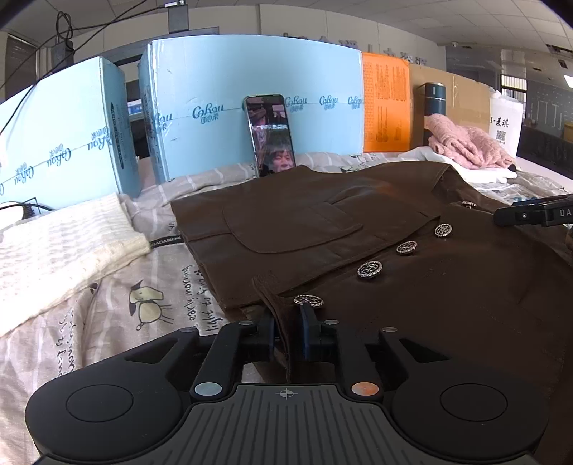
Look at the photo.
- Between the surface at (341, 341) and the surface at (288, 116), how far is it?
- 18 in
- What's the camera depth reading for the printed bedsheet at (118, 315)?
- 7 in
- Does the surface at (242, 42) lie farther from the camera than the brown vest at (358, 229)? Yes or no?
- yes
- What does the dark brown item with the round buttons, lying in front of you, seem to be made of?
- Fabric
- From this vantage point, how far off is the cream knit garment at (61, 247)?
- 9 in
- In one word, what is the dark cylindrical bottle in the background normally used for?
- Drinking
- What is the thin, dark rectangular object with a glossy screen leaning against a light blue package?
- A smartphone
